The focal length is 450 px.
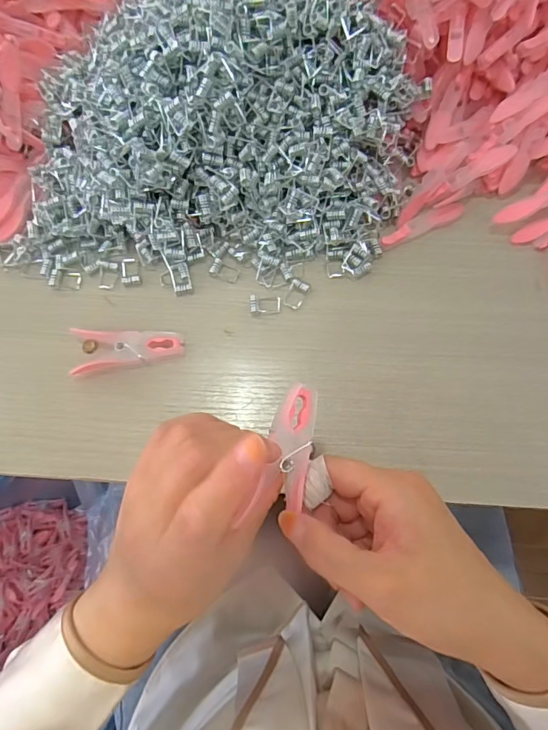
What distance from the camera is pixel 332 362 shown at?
1.075 feet

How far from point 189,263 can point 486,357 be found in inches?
9.24

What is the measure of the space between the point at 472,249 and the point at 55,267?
0.33m

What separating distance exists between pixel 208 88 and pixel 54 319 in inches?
7.89

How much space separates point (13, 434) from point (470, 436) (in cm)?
31.8

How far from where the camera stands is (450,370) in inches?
12.87

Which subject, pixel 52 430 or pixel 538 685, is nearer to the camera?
pixel 538 685

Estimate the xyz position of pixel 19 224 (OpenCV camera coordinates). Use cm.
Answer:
(-20.2, -11.2, 35.7)

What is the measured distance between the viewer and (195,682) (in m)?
0.40

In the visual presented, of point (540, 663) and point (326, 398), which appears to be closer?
point (540, 663)

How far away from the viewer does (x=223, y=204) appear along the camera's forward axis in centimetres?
33.4

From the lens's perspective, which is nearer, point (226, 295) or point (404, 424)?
point (404, 424)

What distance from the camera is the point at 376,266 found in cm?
35.2

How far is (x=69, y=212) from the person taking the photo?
348mm

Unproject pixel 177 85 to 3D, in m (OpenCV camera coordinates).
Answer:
(-0.069, -0.199, 0.320)

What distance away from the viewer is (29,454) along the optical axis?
0.31 m

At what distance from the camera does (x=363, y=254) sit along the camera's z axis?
0.34 metres

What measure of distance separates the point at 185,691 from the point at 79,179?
43.9cm

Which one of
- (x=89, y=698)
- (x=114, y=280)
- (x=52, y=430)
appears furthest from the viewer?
(x=114, y=280)

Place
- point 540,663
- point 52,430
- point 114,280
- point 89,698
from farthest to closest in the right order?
1. point 114,280
2. point 52,430
3. point 89,698
4. point 540,663

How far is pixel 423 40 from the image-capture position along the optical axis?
13.37 inches

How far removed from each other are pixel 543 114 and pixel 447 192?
8.8cm

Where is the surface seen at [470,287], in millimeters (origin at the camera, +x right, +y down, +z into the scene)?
(151, -59, 344)
